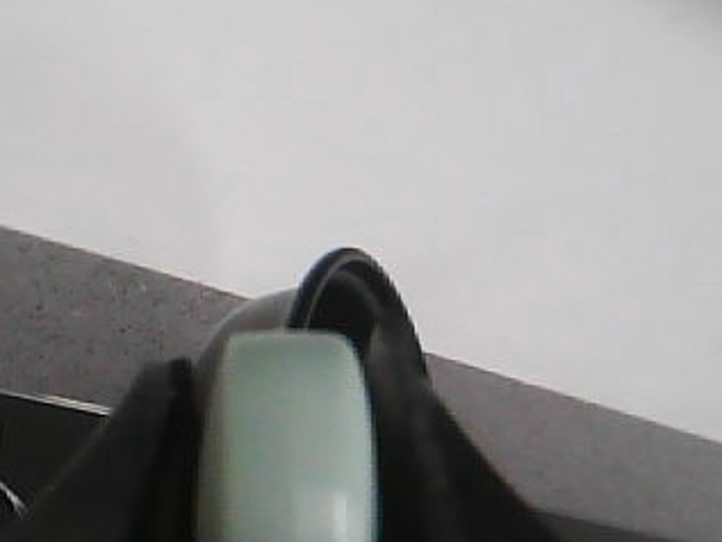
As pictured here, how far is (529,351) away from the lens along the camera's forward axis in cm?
67.9

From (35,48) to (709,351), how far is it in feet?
1.58

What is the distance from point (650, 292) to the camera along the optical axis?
2.188 ft

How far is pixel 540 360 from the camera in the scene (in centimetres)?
68.8

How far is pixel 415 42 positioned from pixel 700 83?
156 mm

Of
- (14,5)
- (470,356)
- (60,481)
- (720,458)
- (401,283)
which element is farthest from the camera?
(720,458)

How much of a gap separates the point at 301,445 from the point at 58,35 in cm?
36.9

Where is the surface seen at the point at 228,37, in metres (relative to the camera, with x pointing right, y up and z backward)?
(-0.054, 0.096, -0.452)

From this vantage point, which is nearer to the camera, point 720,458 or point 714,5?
point 714,5

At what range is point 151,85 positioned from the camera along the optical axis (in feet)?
1.50

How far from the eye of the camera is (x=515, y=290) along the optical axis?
631 mm

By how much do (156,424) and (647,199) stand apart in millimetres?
534

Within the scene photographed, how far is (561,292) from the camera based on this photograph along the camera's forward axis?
0.64 metres

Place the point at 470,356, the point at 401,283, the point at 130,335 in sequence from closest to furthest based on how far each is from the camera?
the point at 130,335 → the point at 401,283 → the point at 470,356

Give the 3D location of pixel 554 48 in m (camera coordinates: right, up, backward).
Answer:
(0.088, 0.101, -0.507)

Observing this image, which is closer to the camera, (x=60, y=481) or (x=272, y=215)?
(x=60, y=481)

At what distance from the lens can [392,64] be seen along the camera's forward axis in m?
0.49

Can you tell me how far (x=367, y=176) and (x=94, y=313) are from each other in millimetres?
143

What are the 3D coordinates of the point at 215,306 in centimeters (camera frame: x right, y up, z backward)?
(-7.2, -1.8, -55.2)

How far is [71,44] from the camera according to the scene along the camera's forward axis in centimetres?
43.3

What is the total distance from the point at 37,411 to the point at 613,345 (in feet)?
1.27

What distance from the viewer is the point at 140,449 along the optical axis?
0.09 metres

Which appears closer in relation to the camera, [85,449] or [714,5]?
[85,449]
